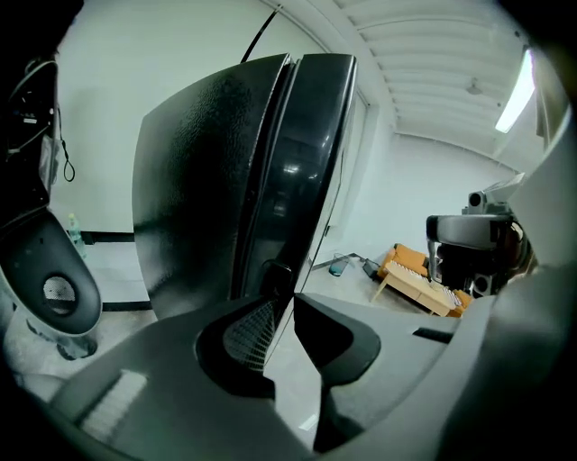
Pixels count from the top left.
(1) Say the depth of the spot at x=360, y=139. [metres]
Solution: 1.630 metres
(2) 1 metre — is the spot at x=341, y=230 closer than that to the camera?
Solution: no
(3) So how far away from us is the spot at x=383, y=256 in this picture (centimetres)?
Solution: 236.9 centimetres
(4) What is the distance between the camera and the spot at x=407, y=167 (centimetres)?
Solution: 197.8 centimetres
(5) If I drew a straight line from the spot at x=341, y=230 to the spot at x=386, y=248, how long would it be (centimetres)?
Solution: 125.7 centimetres
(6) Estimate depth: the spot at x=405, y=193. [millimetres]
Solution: 2062 millimetres
